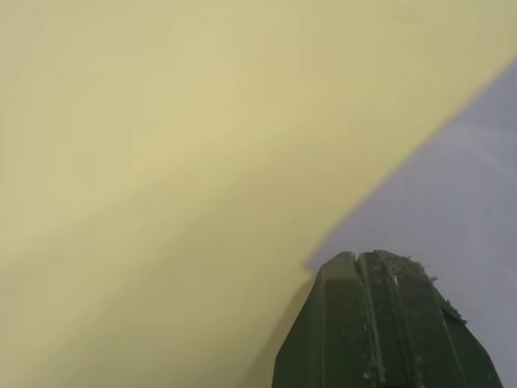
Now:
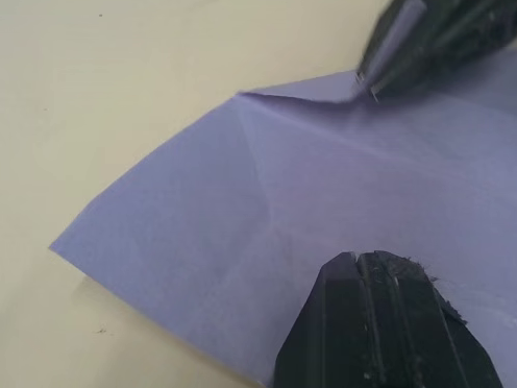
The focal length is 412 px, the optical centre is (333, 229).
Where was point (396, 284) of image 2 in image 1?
on the gripper
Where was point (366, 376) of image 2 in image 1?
on the gripper
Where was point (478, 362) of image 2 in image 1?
on the gripper
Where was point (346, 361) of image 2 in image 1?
on the gripper
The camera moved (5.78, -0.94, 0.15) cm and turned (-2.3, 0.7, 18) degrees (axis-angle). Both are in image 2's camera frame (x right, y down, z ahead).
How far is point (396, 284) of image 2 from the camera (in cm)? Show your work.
Same point in image 1: it moves with the camera, so can't triangulate
Depth ≈ 7.2 cm
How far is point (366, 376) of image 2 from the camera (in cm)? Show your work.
Same point in image 1: it moves with the camera, so can't triangulate
Depth ≈ 5.7 cm
